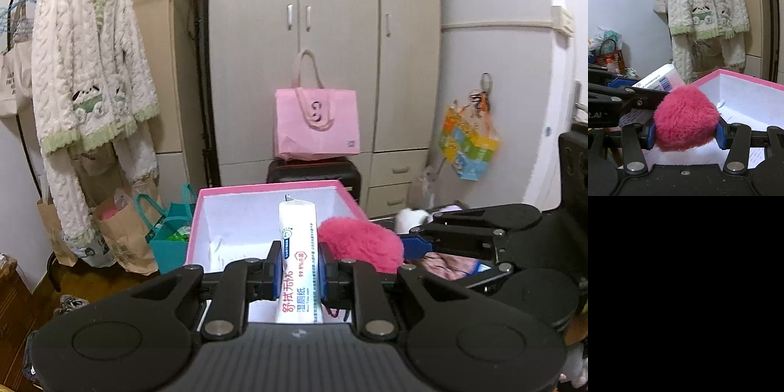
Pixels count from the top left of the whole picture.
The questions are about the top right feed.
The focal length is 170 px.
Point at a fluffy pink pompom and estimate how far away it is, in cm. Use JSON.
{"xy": [685, 117], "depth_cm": 11.8}
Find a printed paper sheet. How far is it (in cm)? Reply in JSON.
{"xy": [735, 115], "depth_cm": 40.3}
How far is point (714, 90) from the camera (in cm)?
41.4
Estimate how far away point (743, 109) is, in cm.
39.2
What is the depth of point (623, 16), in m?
1.281
